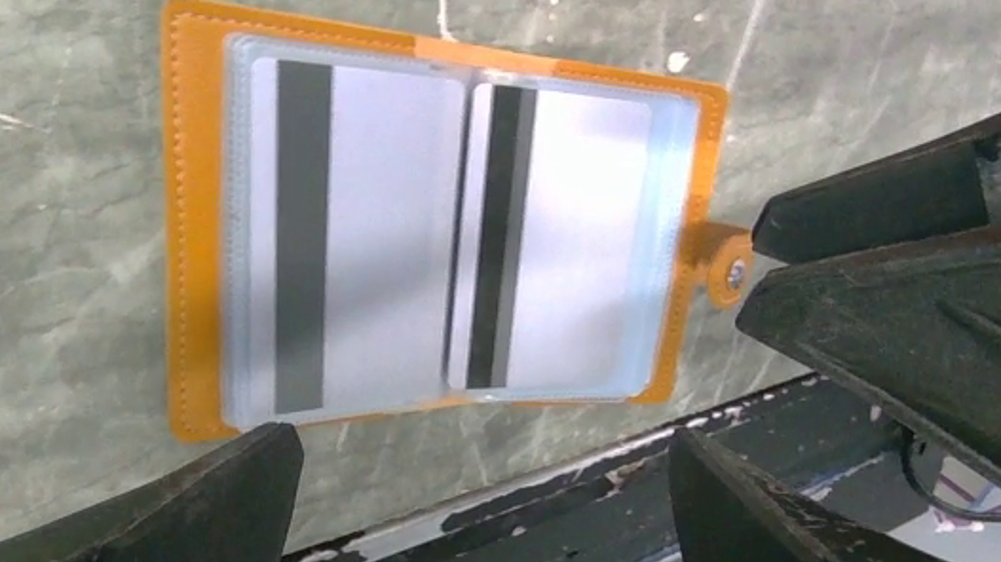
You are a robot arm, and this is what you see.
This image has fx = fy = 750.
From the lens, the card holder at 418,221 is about 19.5 cm away.
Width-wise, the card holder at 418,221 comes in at 10.0 cm.
